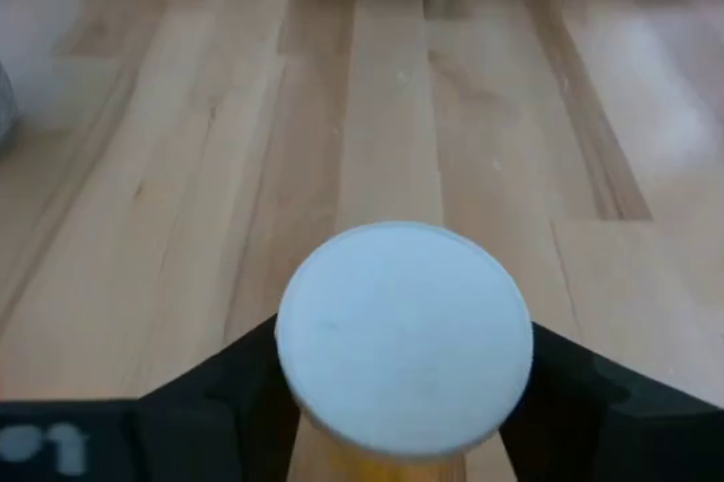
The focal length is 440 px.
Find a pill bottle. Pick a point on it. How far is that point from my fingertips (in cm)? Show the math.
Where the fingertips would meet: at (396, 321), depth ~ 11.0 cm
Pill bottle: at (401, 339), depth ~ 7.4 cm
Forward = object depth - fingertip depth = 7.4 - 11.0 = -3.6 cm
Right of the fingertips ~ -0.2 cm
Down from the fingertips ~ -0.3 cm
Straight-line distance = sqrt(forward**2 + right**2 + down**2) = sqrt((-3.6)**2 + (-0.2)**2 + (-0.3)**2) = 3.6 cm
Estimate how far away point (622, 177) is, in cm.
19.3
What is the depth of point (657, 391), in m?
0.06
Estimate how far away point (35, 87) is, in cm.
23.0
